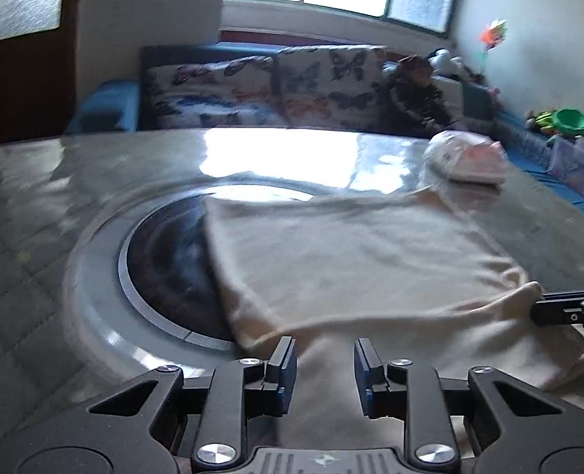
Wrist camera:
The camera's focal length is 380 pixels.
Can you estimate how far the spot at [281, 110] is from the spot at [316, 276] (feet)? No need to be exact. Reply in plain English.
The distance of the spot at [316, 276] from the spot at [281, 110] is about 5 feet.

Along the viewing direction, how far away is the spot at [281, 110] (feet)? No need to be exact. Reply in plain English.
The spot at [281, 110] appears at a camera distance of 6 feet.

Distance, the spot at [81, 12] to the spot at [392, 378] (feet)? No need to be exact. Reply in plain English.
The estimated distance from the spot at [392, 378] to the spot at [81, 12] is 7 feet.

